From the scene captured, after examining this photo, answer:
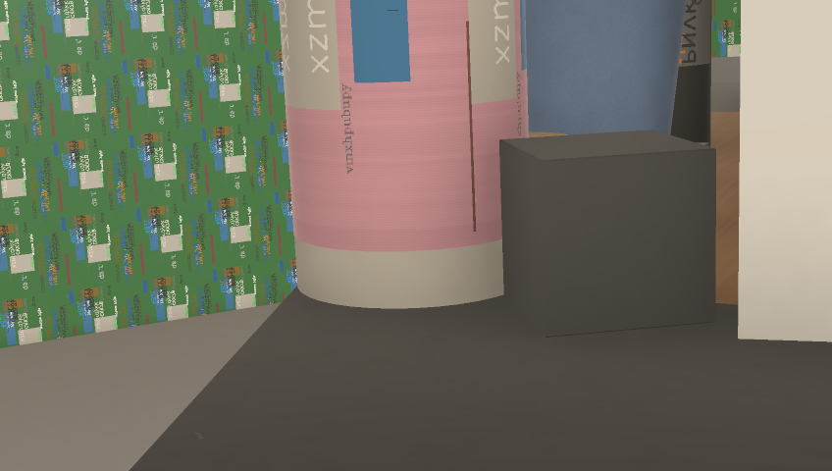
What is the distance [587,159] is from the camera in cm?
27.4

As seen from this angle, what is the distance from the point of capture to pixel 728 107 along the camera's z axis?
751 millimetres

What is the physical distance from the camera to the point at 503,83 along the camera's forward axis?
312 mm

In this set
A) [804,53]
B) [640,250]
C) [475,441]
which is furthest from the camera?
[640,250]

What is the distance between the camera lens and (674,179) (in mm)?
278

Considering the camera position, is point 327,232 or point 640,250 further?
point 327,232

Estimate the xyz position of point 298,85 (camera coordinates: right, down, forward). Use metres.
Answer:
(-0.030, -0.039, 0.315)

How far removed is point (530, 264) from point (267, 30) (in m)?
3.73

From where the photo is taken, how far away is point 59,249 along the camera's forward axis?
373.0 centimetres

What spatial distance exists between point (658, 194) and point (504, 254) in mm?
52

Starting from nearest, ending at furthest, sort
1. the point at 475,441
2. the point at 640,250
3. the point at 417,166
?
the point at 475,441 → the point at 640,250 → the point at 417,166

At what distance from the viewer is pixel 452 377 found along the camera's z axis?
256 millimetres

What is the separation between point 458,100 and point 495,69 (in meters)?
0.01

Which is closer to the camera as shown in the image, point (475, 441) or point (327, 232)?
point (475, 441)

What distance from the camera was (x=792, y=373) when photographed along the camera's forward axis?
249mm

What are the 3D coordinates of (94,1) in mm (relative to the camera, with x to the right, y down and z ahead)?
(-970, -706, 3661)

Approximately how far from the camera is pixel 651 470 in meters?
0.20

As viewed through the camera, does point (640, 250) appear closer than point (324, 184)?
Yes

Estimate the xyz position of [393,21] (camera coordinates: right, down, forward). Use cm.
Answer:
(-0.5, -5.3, 29.7)

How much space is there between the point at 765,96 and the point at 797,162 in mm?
16

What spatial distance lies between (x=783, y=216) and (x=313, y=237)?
0.397 ft

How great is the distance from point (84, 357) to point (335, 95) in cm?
341.2

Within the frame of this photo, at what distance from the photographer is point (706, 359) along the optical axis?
0.26 m
